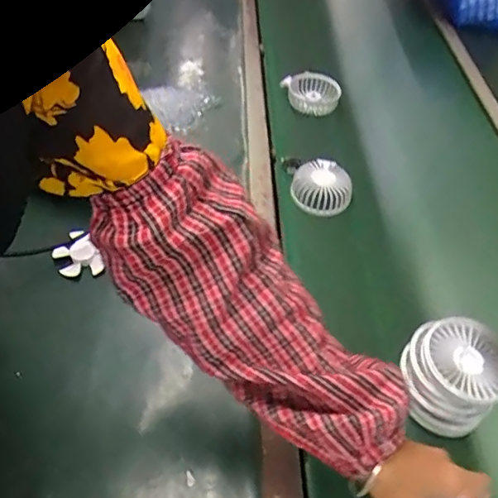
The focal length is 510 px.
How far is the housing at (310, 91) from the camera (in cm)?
94.7
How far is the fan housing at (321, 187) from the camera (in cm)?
77.3
